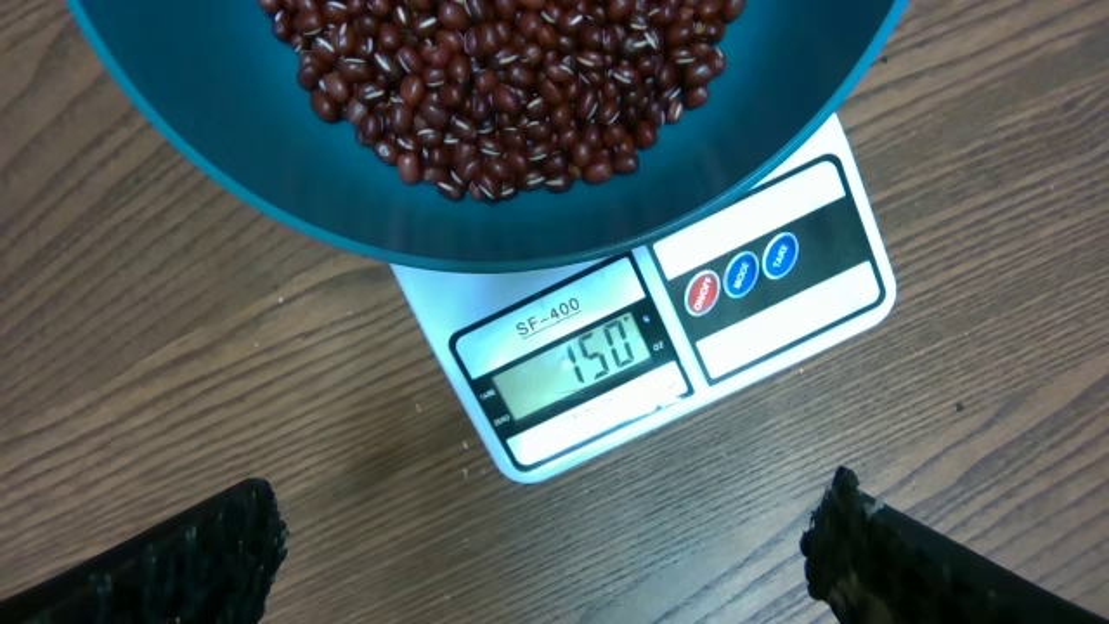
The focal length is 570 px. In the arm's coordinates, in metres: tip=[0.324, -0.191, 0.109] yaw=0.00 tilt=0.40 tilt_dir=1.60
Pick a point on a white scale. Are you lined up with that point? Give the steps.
White scale: at (586, 349)
Where the gripper would land: (556, 393)
Error right in the image ≈ 0.010 m
Error up in the image ≈ 0.015 m
Image right, in the arm's axes = (cos(yaw), sin(yaw)) = (cos(0.00), sin(0.00)) = (1.000, 0.000)
Image up, in the arm's axes = (-sin(yaw), cos(yaw)) = (0.000, 1.000)
Move = error right × image right + error up × image up = 0.010 × (1.000, 0.000) + 0.015 × (0.000, 1.000) = (0.010, 0.015) m
Target = tip + move = (0.324, -0.191) + (0.010, 0.015) = (0.334, -0.176) m
Length of the move = √(0.010² + 0.015²) = 0.018 m
Lined up (within 0.02 m)? 0.018 < 0.02, so yes
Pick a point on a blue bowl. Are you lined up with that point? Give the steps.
Blue bowl: at (201, 66)
Where the gripper would land: (556, 393)
Error right in the image ≈ -0.081 m
Error up in the image ≈ 0.087 m
Image right, in the arm's axes = (cos(yaw), sin(yaw)) = (cos(0.00), sin(0.00)) = (1.000, 0.000)
Image up, in the arm's axes = (-sin(yaw), cos(yaw)) = (0.000, 1.000)
Move = error right × image right + error up × image up = -0.081 × (1.000, 0.000) + 0.087 × (0.000, 1.000) = (-0.081, 0.087) m
Target = tip + move = (0.324, -0.191) + (-0.081, 0.087) = (0.243, -0.104) m
Length of the move = √((-0.081)² + 0.087²) = 0.119 m
Lined up (within 0.02 m)? 0.119 ≥ 0.02, so no
